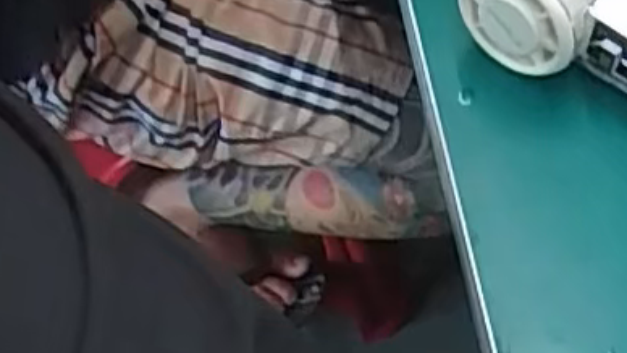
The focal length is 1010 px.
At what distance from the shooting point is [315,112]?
2.415 ft

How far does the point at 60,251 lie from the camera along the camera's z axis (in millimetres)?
231

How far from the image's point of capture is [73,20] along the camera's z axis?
71.5 cm

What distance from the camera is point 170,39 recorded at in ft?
2.415

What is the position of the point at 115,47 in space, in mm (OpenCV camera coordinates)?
(-139, -91, 728)

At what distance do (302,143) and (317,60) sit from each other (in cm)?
6.3

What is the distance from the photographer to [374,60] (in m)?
0.725

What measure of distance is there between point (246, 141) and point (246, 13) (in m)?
0.094

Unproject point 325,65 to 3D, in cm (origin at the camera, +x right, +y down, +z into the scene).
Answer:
(0.9, -8.1, 73.7)

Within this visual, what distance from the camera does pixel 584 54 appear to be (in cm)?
41.1

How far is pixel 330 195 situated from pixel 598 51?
1.413 feet

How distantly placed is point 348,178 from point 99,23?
22.9 cm

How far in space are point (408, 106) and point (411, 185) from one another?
9.5 centimetres

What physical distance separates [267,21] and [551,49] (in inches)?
14.19

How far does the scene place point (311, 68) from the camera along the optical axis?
72.9cm

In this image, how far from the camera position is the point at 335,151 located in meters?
0.753

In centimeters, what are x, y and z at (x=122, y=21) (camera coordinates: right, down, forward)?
(-13.3, -10.8, 72.0)

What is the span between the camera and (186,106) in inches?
29.42
